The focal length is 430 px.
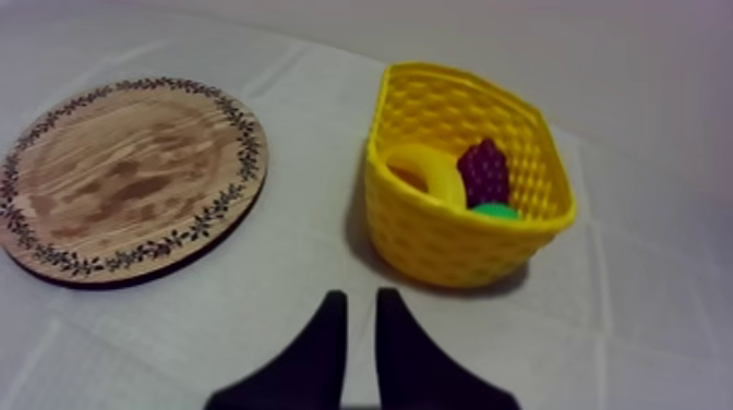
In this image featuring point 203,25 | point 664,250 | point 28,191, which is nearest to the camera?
point 28,191

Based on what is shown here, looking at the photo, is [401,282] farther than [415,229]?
Yes

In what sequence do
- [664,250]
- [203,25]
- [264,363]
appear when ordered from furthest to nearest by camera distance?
[203,25], [664,250], [264,363]

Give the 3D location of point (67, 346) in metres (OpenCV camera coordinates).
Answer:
(-0.229, 0.103, 0.237)

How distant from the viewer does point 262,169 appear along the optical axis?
0.396 m

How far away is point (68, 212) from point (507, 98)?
462mm

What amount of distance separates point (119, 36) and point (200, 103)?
0.270 metres

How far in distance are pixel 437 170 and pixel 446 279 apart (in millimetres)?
143

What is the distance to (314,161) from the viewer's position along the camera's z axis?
1.435 ft

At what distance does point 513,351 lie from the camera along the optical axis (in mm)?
326

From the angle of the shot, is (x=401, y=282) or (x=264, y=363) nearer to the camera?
(x=264, y=363)

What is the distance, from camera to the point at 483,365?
31.2 centimetres

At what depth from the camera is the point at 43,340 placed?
9.14 inches

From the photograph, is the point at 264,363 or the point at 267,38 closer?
the point at 264,363

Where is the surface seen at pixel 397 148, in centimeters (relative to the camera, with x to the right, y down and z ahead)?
(2.1, -6.4, 47.0)

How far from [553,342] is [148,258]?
1.143ft

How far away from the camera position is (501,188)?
40.7 centimetres

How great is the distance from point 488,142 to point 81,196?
427mm

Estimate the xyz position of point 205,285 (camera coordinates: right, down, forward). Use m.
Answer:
(-0.135, 0.061, 0.308)

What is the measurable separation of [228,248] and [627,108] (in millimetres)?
612

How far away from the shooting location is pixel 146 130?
0.411m

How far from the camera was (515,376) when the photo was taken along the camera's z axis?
0.309 metres

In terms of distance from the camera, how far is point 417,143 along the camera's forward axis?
48.4 centimetres
